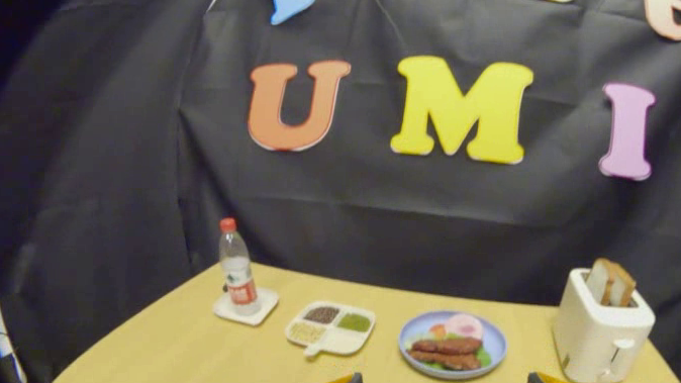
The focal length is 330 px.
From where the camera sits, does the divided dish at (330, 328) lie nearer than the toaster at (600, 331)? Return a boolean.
false
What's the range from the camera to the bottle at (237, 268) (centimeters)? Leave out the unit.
61.2
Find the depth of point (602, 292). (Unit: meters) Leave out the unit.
0.395
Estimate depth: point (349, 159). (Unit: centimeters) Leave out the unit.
87.3
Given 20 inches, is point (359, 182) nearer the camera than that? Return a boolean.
false
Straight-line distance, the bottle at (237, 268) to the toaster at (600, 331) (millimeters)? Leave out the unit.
656
